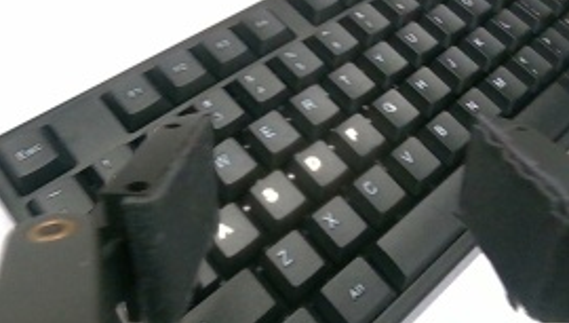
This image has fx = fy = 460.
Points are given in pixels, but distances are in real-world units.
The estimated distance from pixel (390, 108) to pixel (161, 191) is 108 mm.
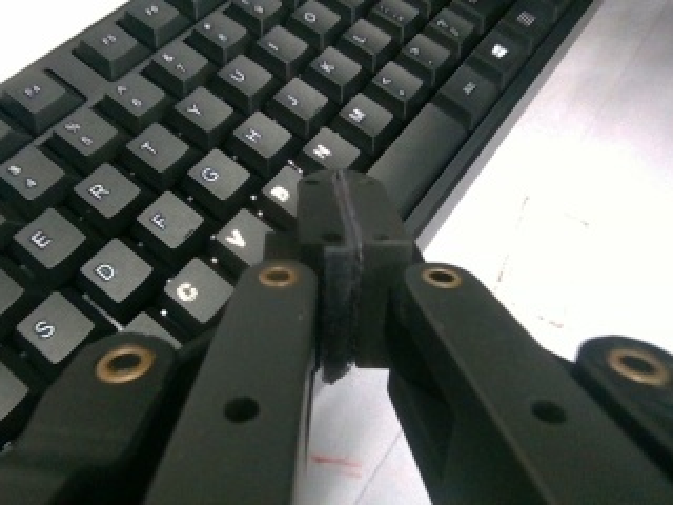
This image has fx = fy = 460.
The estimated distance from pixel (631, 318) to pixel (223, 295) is 128 mm.
